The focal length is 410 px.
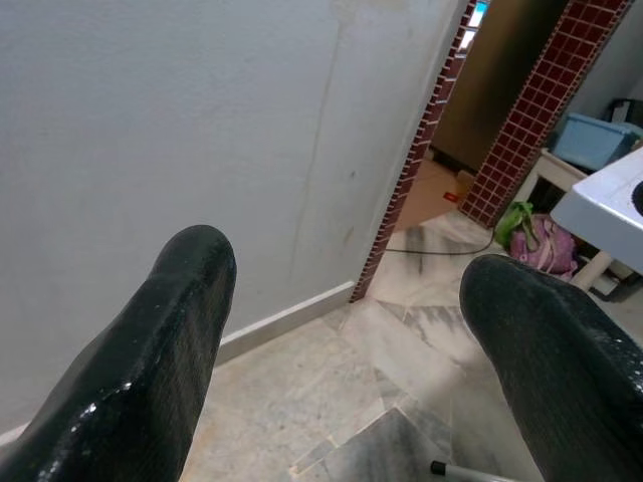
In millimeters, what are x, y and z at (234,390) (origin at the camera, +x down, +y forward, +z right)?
(346, 916, -201)

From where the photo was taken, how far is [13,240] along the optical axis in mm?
501

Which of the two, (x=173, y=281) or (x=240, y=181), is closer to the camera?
(x=173, y=281)

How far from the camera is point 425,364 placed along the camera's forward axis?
110.8cm

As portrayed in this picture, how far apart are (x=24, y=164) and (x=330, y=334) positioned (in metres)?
0.81

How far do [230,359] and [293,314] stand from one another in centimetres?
19.0

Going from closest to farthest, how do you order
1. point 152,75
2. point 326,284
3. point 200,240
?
point 200,240 < point 152,75 < point 326,284

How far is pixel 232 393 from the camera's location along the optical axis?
909 millimetres

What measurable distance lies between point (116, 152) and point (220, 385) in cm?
59.4

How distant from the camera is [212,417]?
0.86 meters

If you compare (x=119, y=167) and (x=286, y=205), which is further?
(x=286, y=205)

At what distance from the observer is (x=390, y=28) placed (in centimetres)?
71.8

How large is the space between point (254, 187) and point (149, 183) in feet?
0.63

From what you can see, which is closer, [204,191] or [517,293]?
[517,293]

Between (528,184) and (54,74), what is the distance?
1.62m

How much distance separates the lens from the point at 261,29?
1.828ft

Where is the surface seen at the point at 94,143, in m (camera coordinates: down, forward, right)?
(-0.117, 0.499, -0.282)

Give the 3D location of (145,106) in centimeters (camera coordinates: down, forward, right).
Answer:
(-16.6, 51.4, -22.6)

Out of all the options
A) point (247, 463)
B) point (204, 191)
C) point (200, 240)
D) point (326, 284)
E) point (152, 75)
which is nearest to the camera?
point (200, 240)

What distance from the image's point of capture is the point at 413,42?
2.554ft

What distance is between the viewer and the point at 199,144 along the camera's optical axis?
595 mm

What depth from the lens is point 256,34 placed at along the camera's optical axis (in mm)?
557

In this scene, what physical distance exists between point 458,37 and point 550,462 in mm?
906
